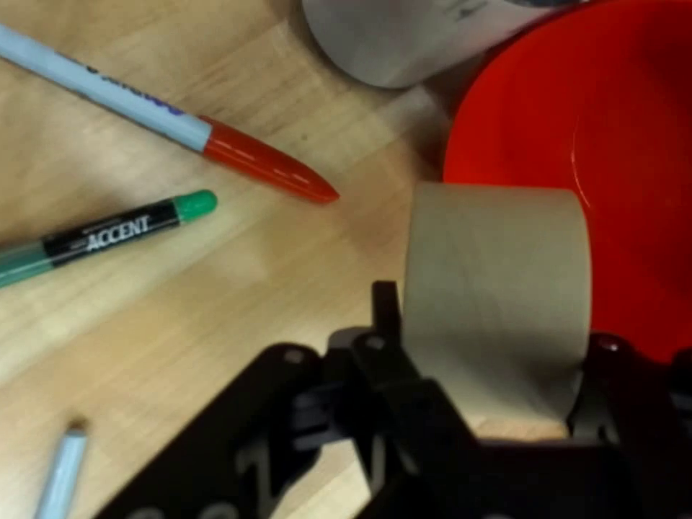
does the spot at (x=235, y=166) sit further than 100 mm away from the lens
Answer: Yes
camera to the spot at (x=11, y=173) distance pls
Use a full sentence.
Answer: The camera is separated from the spot at (x=11, y=173) by 183 mm.
What depth does the camera see the spot at (x=153, y=471) at? Use a full sentence.
Answer: The distance between the lens and the spot at (x=153, y=471) is 85 mm.
Is it the spot at (x=326, y=296) or the spot at (x=423, y=28) that's farther from the camera? Use a full sentence.
Answer: Depth comparison of the spot at (x=326, y=296) and the spot at (x=423, y=28): the farther is the spot at (x=326, y=296).
In this picture, how far from the camera is the spot at (x=77, y=429)? Use a full sentence.
Answer: The estimated depth of the spot at (x=77, y=429) from the camera is 192 mm.
What depth would a depth sensor at the camera report for the spot at (x=323, y=160)? Use a full sentence.
Answer: Along the camera's viewing axis, the spot at (x=323, y=160) is 217 mm out.
